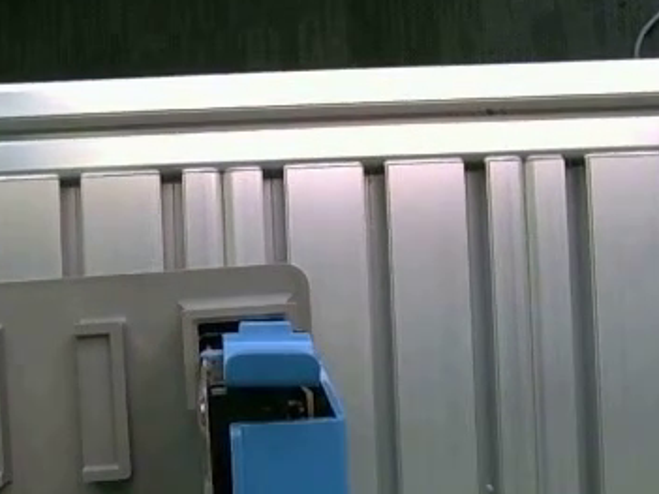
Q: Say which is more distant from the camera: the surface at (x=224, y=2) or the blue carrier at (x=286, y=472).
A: The surface at (x=224, y=2) is deeper.
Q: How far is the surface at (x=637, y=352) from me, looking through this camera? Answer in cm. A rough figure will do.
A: Looks like 31 centimetres.
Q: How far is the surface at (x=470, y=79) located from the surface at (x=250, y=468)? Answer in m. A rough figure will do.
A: Somewhere around 0.21 metres.
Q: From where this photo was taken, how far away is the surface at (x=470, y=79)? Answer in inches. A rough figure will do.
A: I'd estimate 12 inches.
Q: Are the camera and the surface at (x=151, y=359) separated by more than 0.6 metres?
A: No.
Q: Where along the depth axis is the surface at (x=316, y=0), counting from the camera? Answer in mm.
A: Around 1136 millimetres.
